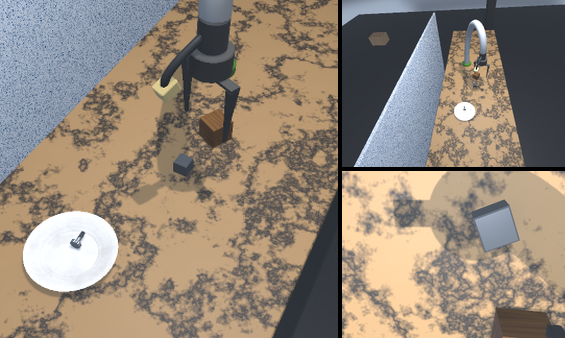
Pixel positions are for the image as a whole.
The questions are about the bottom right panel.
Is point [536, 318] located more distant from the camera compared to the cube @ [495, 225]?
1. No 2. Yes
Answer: 2. Yes
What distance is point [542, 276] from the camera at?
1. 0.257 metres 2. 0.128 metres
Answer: 1. 0.257 metres
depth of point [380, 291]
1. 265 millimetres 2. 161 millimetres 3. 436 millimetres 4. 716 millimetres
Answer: 1. 265 millimetres
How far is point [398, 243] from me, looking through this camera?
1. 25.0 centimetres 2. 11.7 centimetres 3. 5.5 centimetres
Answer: 1. 25.0 centimetres
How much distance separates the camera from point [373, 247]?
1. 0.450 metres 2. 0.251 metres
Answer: 2. 0.251 metres
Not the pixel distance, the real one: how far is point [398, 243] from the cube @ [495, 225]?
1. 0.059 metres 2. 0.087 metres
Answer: 2. 0.087 metres
